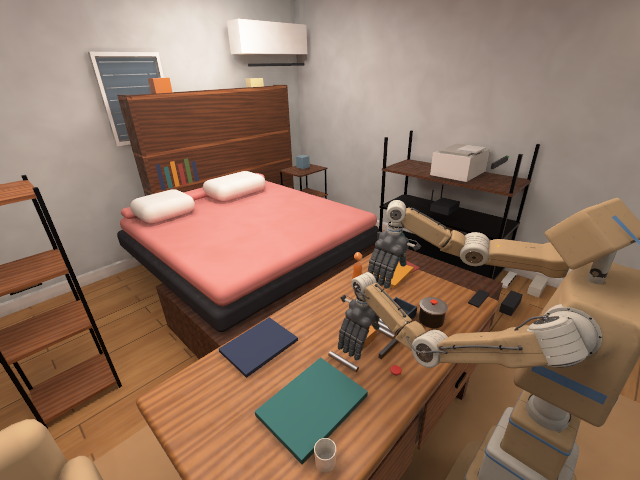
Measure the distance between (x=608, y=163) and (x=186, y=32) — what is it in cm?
412.0

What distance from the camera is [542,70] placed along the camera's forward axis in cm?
279.7

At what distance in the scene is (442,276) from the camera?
2721mm

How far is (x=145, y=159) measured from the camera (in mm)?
3256

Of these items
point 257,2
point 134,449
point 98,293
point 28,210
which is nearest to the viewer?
point 134,449

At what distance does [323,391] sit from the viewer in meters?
1.327

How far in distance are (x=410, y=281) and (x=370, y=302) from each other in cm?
88.9

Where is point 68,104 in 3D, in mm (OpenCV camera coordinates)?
(-2247, -1210, 2993)

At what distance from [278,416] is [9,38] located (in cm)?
346.5

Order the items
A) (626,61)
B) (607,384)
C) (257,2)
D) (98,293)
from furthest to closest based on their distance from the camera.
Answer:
(257,2), (98,293), (626,61), (607,384)

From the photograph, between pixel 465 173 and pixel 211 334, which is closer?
pixel 211 334

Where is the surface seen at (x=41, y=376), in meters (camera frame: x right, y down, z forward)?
(-2.032, 0.996, 2.446)

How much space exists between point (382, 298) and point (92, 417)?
7.008 ft

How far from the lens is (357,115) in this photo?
4.227m

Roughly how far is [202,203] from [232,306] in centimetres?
165.1

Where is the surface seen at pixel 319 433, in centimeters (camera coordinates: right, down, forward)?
(-0.2, 67.8, 117.5)

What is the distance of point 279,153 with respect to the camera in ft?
14.504

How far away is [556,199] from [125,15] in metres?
4.300

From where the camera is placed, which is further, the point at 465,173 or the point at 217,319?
the point at 465,173

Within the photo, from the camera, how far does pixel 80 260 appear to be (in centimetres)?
343.3

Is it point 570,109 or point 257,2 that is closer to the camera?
point 570,109

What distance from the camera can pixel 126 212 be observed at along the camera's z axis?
10.152 feet

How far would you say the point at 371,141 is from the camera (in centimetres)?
421.5
